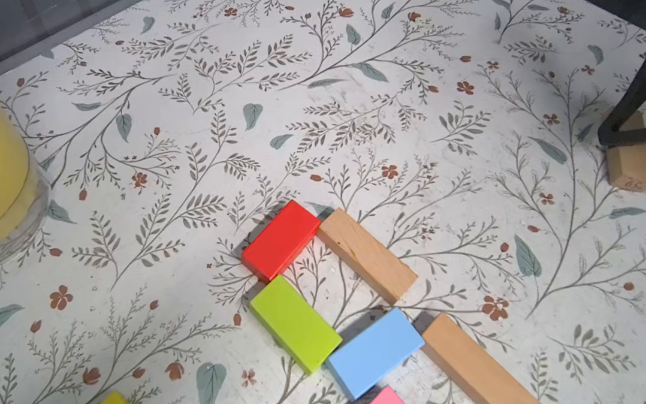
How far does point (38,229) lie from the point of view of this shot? about 28.4 centimeters
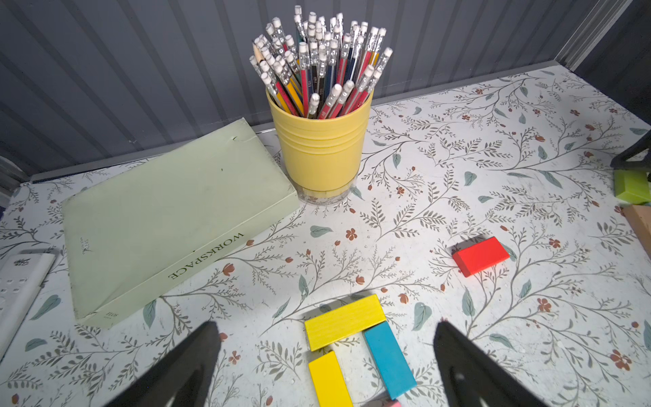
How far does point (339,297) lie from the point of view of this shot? about 28.4 centimeters
